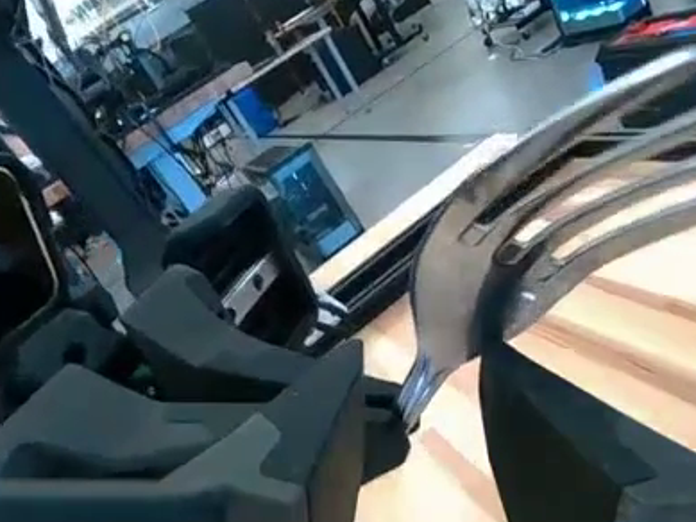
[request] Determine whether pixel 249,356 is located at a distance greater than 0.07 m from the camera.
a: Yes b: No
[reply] a: Yes
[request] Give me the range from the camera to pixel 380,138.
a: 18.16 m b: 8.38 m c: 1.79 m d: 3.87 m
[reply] d: 3.87 m
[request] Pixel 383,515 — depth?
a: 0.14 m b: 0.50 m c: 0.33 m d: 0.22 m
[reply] c: 0.33 m
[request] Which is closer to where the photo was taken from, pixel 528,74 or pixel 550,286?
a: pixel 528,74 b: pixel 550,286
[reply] b: pixel 550,286
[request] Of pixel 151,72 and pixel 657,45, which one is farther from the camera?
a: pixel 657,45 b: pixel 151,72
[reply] b: pixel 151,72
